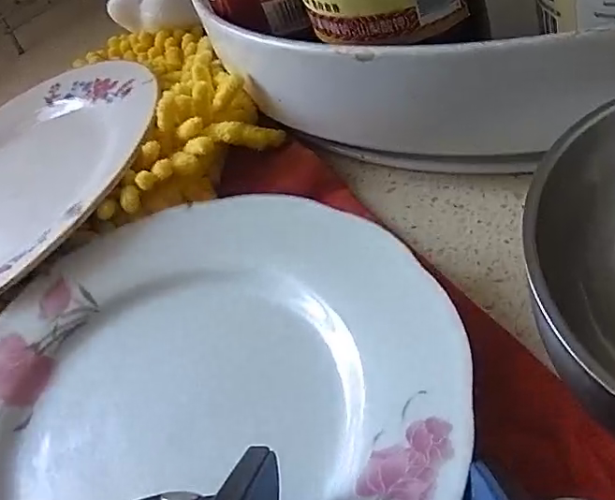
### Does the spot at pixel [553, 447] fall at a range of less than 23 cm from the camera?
yes

